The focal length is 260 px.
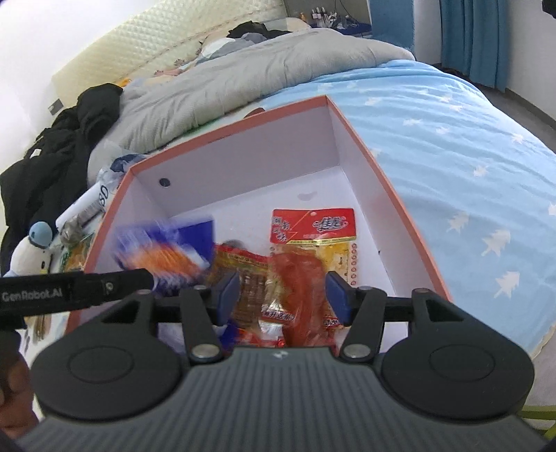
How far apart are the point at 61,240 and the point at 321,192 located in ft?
1.872

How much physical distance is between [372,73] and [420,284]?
22.95 inches

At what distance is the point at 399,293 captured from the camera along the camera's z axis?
8.25 inches

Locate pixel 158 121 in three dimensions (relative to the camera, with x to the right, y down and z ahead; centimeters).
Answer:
(-33.0, -25.0, 59.9)

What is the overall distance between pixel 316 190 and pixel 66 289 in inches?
12.35

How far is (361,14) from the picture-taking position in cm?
128.9

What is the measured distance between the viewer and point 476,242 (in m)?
0.230

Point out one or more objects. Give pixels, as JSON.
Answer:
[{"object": "dark red snack bag", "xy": [302, 288]}, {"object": "small plush penguin", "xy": [33, 250]}]

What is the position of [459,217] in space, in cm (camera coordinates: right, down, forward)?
(21.3, 0.3, 25.6)

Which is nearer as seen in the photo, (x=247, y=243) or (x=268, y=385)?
(x=268, y=385)

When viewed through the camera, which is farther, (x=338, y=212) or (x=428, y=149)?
(x=428, y=149)

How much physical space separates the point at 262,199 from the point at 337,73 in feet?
1.464

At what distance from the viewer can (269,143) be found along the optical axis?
1.120 feet

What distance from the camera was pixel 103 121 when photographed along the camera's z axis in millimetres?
579

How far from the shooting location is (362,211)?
0.308 meters

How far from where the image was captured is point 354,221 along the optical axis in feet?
0.986

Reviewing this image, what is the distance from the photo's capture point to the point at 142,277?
0.161m
